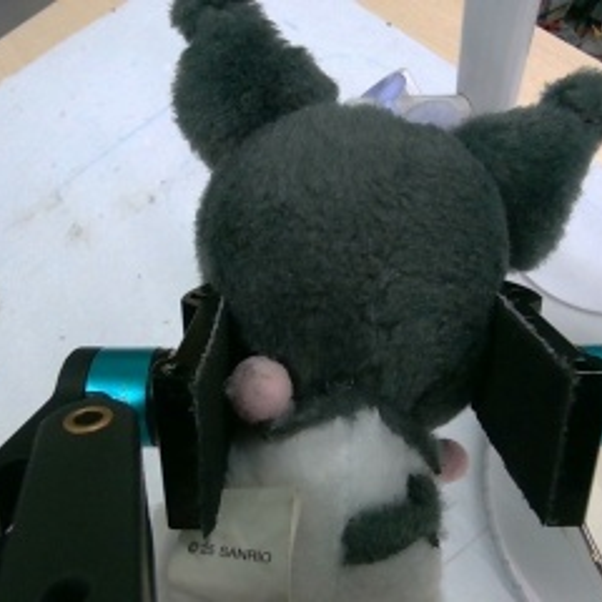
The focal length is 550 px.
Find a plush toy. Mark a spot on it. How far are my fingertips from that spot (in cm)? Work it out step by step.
Where the fingertips would meet: pixel (340, 332), depth ≈ 11.2 cm
Plush toy: pixel (374, 214), depth ≈ 8.4 cm
Ahead = object depth - fingertip depth = 8.4 - 11.2 = -2.8 cm
Right of the fingertips ≈ 0.3 cm
Down from the fingertips ≈ -2.0 cm
Straight-line distance = sqrt(ahead^2 + right^2 + down^2) = sqrt((-2.8)^2 + 0.3^2 + (-2.0)^2) = 3.5 cm
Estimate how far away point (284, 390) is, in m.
0.083
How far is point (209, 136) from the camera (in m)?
0.100
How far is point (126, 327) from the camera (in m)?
0.320
